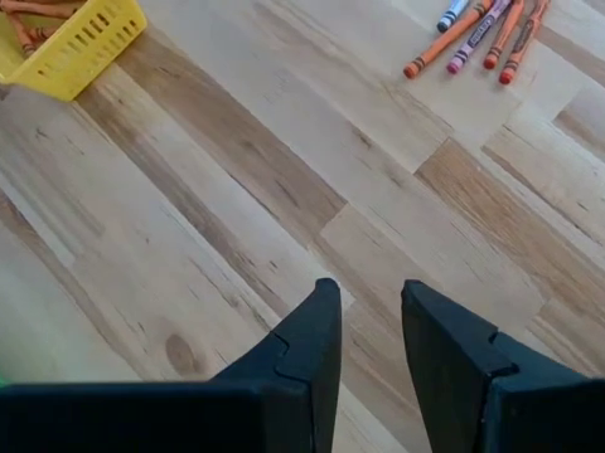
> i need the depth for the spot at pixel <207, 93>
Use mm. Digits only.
320
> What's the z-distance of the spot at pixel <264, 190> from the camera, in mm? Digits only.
295
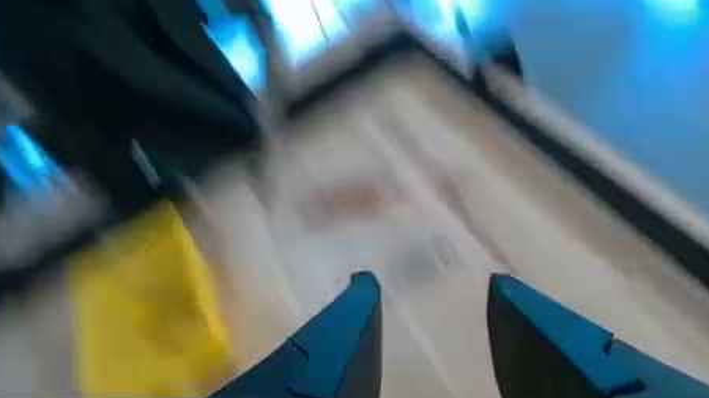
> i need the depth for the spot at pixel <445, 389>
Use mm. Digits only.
358
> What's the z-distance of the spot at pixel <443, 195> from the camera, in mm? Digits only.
474
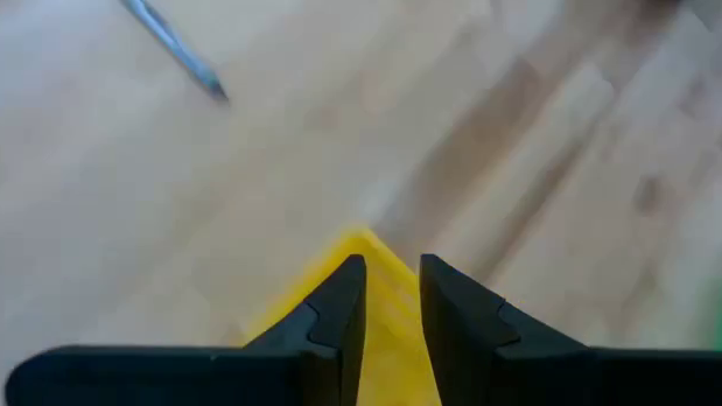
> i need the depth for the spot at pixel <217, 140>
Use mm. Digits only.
217
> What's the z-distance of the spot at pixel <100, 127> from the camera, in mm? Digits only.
202
